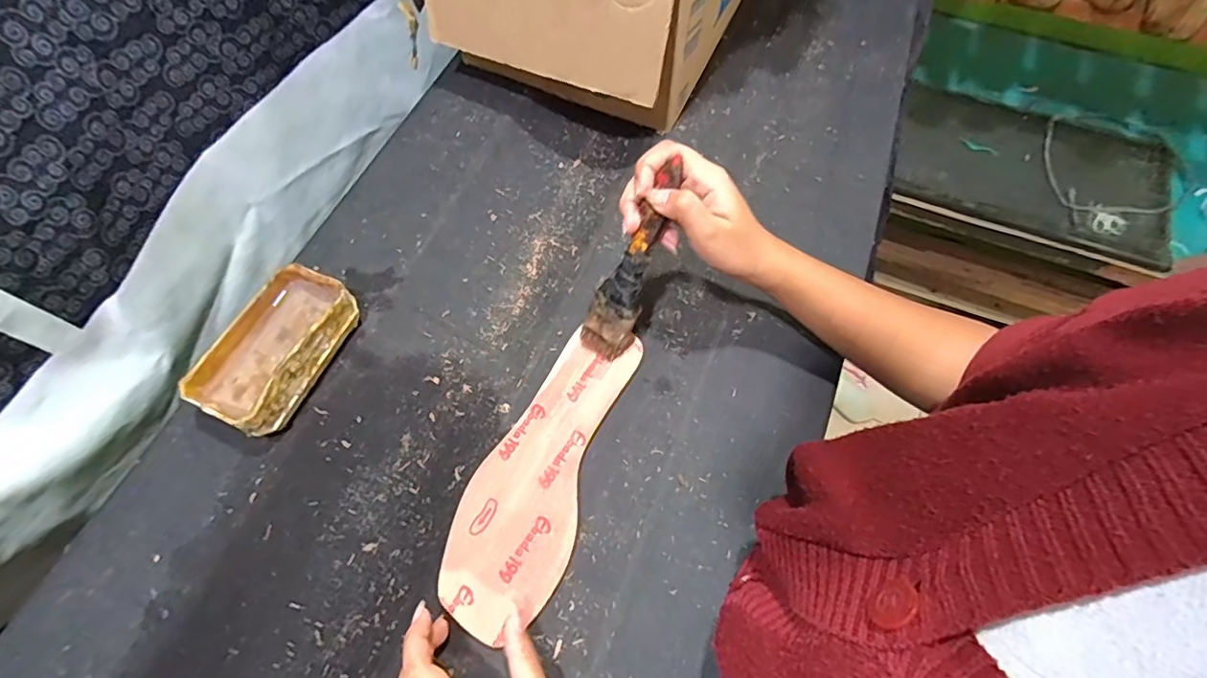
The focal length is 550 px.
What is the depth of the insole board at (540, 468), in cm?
40.3
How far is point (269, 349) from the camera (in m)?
0.40
